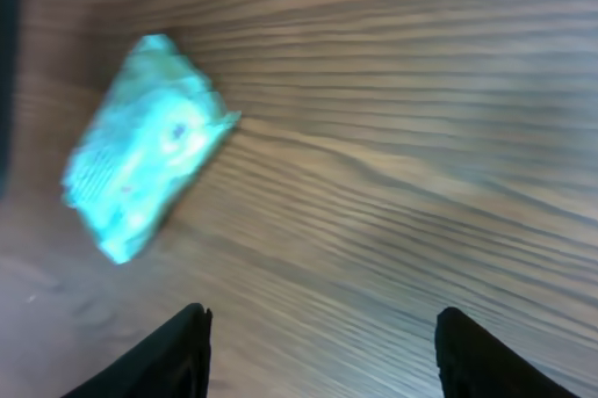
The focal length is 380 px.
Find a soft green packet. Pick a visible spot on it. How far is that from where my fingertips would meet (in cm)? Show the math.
Where the fingertips would meet: pixel (332, 325), depth ≈ 9.5 cm
Soft green packet: pixel (163, 124), depth ≈ 21.5 cm
Ahead = object depth − fingertip depth = 21.5 − 9.5 = 12.0 cm
Right of the fingertips ≈ -9.7 cm
Down from the fingertips ≈ -7.1 cm
Distance = √(ahead² + right² + down²) = √(12.0² + (-9.7)² + (-7.1)²) = 17.0 cm
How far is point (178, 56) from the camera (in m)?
0.229
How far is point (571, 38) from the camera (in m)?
0.147
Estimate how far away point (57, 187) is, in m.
0.304
